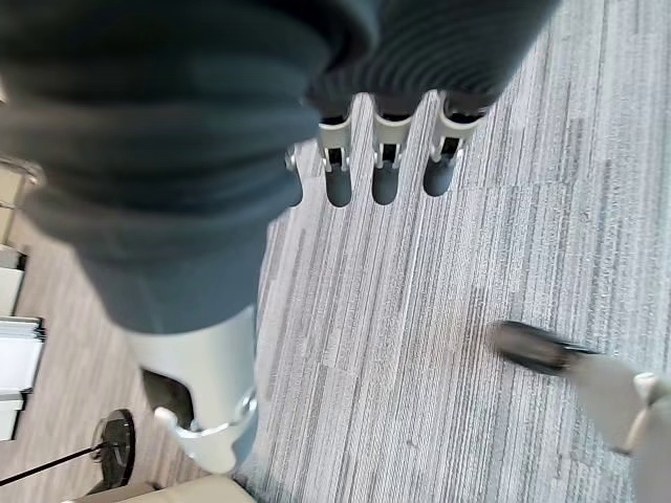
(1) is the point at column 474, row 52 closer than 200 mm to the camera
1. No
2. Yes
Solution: 2
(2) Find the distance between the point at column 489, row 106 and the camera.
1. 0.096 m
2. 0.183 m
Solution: 1
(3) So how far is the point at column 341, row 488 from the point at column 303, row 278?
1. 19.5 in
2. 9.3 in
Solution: 1
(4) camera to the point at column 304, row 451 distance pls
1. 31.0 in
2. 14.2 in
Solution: 1
